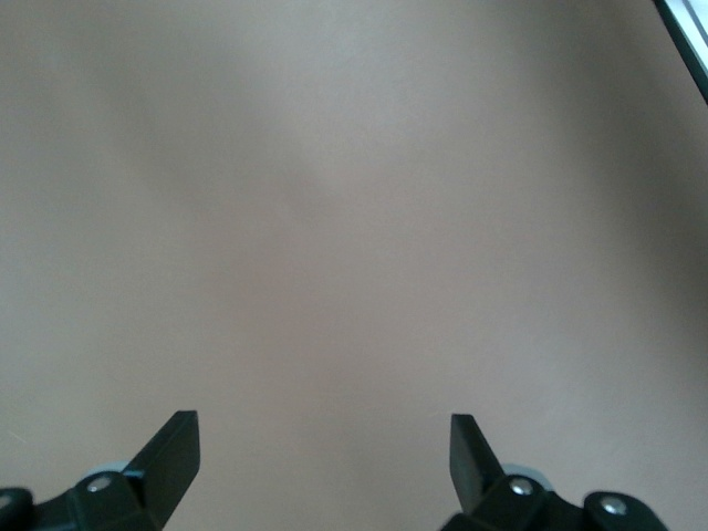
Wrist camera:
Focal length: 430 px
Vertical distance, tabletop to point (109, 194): 0 millimeters.
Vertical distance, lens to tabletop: 426 millimeters.
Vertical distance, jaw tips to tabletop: 269 millimeters.
